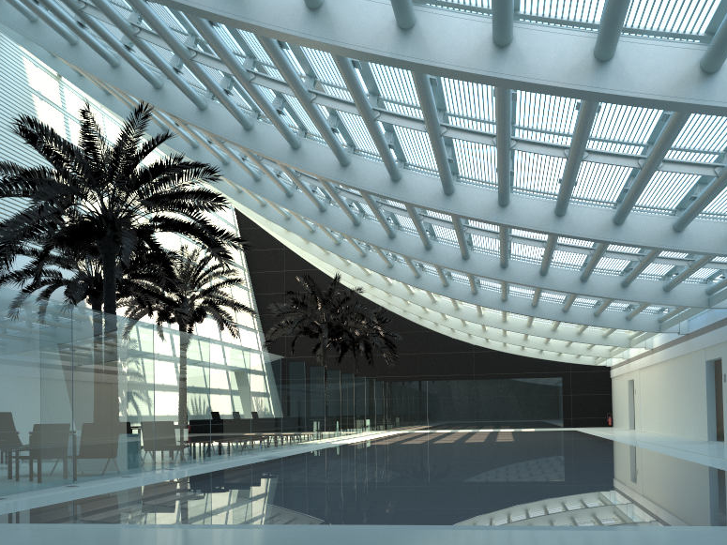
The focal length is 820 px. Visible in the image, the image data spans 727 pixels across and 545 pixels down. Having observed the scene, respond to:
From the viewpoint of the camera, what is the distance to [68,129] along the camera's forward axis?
2932 centimetres

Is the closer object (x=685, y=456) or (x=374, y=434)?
(x=685, y=456)

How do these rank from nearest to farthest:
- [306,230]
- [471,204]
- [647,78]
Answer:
[647,78] → [471,204] → [306,230]

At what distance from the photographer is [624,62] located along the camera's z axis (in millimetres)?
7963

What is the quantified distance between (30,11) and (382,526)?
517 inches

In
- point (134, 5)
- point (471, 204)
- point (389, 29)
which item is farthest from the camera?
point (471, 204)

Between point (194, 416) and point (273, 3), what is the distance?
32.7ft

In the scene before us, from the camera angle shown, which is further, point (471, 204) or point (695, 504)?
point (471, 204)

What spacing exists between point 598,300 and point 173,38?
48.3 feet

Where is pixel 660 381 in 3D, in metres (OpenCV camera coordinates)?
(10.85, 3.96, 29.51)

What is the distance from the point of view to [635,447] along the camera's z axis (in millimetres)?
20352

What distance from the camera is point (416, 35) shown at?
8.35 m

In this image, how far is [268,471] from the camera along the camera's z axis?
14276mm

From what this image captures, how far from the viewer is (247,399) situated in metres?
19.9

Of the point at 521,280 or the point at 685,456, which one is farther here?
the point at 521,280

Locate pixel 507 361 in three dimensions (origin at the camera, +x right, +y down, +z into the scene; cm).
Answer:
(783, 483, 4405)

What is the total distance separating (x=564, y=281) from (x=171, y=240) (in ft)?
69.3

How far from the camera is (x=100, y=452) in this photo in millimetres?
12586

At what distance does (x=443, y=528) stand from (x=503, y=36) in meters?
4.55

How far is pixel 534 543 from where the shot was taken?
5625mm

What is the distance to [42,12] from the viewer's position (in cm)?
1493

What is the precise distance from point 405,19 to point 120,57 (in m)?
9.23

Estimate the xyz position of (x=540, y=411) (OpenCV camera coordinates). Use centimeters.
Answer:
(925, 721, 4202)
